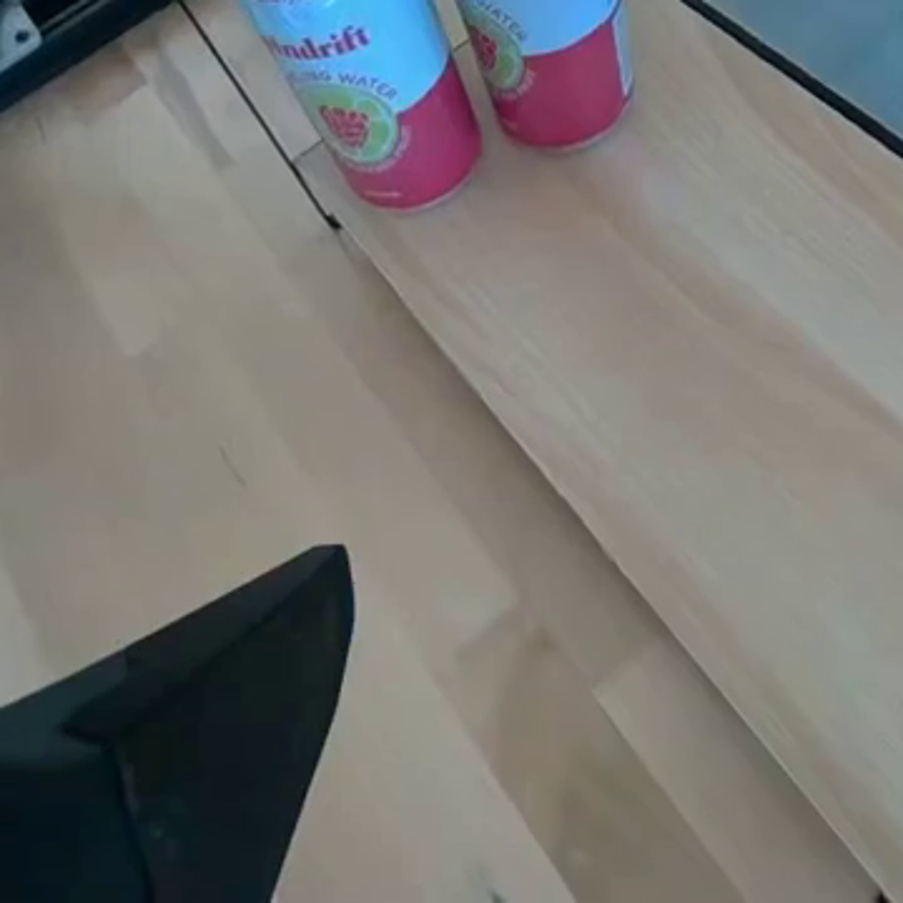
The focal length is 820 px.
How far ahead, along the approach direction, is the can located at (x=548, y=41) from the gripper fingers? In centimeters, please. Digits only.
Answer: 25.5
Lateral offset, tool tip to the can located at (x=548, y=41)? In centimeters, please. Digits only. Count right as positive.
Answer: -1.6
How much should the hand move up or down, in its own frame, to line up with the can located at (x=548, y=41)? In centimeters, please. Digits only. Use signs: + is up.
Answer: 9.4
